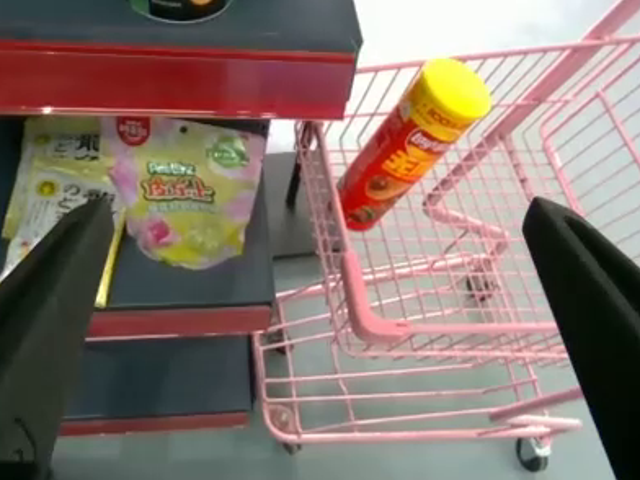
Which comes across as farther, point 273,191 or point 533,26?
point 533,26

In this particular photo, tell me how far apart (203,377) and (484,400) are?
61.7 centimetres

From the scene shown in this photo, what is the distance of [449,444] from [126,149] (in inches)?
36.86

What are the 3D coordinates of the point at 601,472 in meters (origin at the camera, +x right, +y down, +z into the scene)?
(0.595, 0.498, 1.207)

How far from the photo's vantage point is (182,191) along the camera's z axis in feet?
1.874

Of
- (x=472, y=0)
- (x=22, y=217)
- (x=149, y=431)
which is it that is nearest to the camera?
(x=22, y=217)

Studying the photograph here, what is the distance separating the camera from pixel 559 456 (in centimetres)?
120.5

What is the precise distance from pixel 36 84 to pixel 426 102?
1.049 ft

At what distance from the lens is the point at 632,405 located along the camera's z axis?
8.9cm

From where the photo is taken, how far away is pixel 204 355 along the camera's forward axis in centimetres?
102.0

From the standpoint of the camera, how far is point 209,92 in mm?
300

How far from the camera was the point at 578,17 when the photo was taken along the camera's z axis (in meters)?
2.038

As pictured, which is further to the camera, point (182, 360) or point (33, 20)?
point (182, 360)

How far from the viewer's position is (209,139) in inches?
21.41

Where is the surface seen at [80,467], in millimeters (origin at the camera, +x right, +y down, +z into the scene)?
(-454, 432, 982)

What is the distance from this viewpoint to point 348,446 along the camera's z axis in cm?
110.9

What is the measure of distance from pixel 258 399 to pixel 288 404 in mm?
61

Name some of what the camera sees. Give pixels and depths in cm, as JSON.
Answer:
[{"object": "cart", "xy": [361, 325], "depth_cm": 45.6}, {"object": "yellow lid", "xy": [453, 92], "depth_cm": 47.7}]
